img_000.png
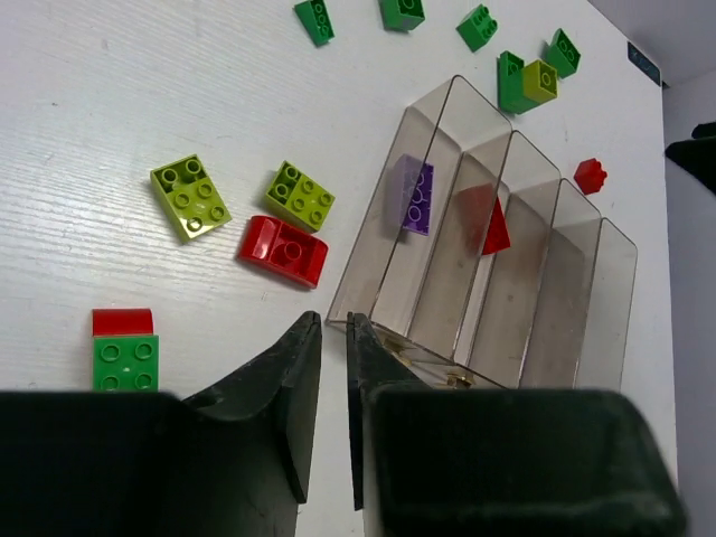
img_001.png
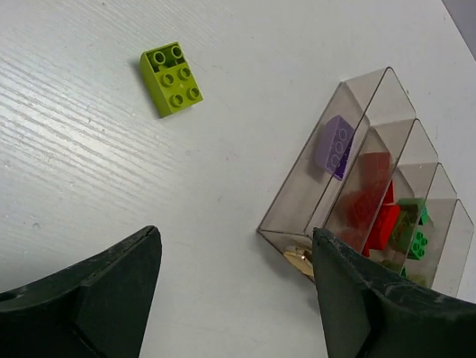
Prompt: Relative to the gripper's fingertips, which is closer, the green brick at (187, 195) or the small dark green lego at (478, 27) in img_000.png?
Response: the green brick

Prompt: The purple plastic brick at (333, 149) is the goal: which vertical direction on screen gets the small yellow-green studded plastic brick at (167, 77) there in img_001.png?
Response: down

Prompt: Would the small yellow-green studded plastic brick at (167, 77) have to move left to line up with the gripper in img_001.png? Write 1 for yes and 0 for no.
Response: 0

